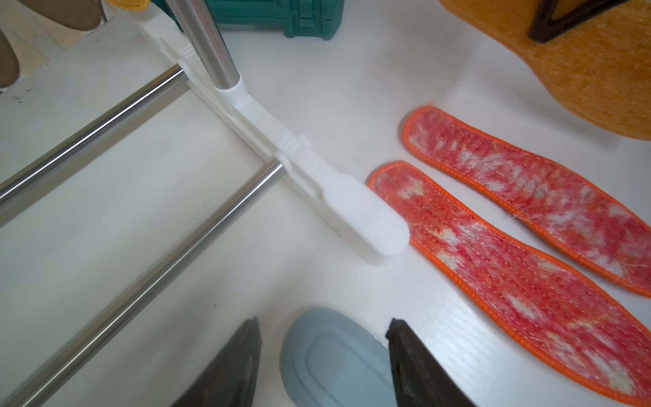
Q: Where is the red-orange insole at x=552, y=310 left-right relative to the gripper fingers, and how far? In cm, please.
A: 17.4 cm to the right
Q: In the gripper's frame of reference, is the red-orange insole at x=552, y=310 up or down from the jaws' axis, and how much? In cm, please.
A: 5.9 cm down
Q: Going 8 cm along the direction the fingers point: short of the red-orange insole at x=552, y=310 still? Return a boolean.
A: false
